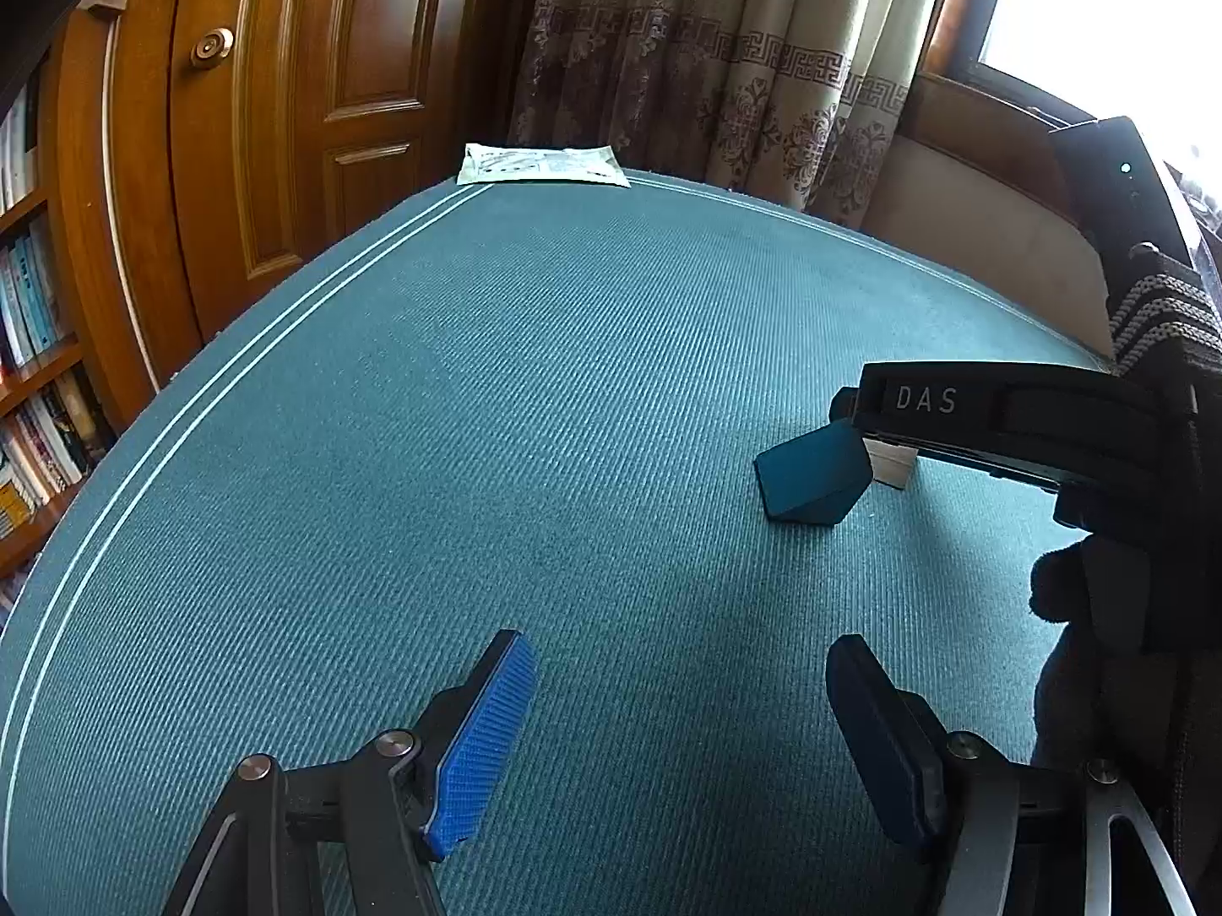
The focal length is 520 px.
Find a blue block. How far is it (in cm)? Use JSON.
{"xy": [813, 476], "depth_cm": 16.4}
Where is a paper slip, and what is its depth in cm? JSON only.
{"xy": [486, 164], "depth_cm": 35.8}
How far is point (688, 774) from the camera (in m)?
0.112
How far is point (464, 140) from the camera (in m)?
0.724
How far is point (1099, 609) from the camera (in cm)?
7.2
